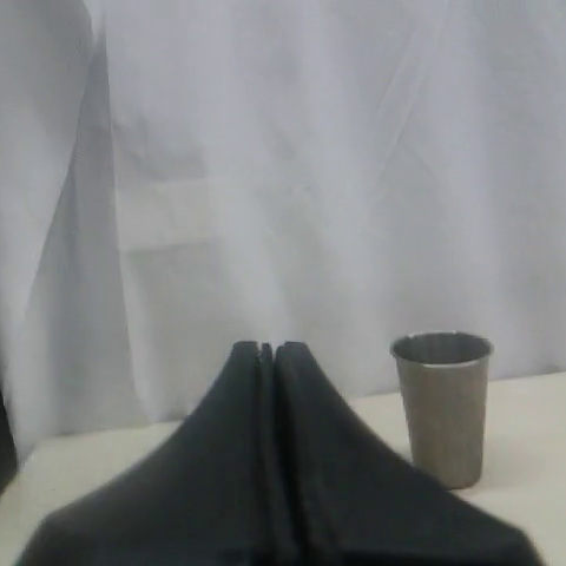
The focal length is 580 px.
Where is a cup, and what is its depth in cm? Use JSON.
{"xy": [442, 406], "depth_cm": 50.7}
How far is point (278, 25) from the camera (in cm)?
63.6
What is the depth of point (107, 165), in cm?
64.9
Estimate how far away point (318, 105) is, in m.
0.654
